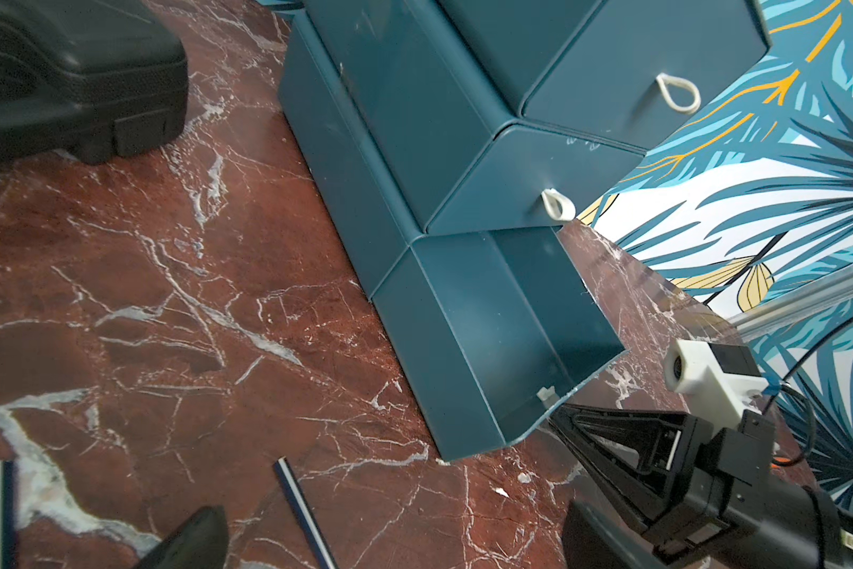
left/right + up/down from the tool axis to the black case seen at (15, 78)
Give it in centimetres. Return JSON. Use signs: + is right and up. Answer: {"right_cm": -18.6, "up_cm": 10.7}
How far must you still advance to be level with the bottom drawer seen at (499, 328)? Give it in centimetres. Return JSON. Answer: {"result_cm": 22.2}
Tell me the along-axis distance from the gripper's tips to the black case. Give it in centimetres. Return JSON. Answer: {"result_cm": 14.3}
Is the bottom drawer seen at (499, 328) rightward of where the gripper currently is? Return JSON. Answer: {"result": true}
